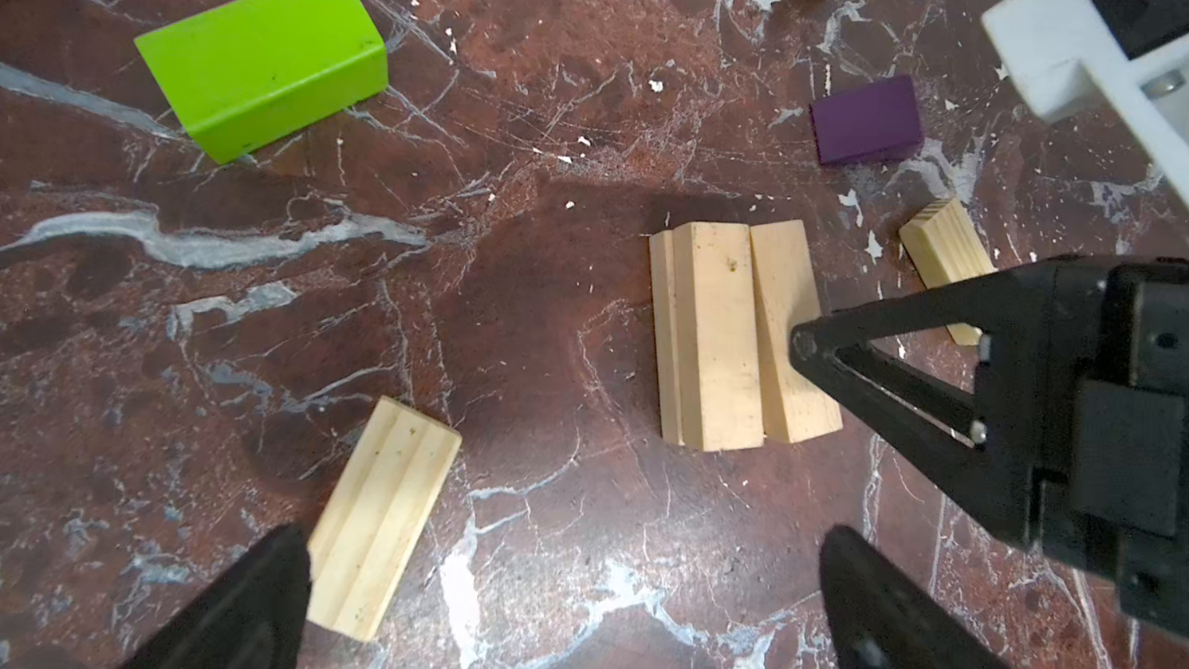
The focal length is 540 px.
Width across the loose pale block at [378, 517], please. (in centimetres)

Roughly 2.9 cm

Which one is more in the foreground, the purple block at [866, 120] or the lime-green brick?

The lime-green brick

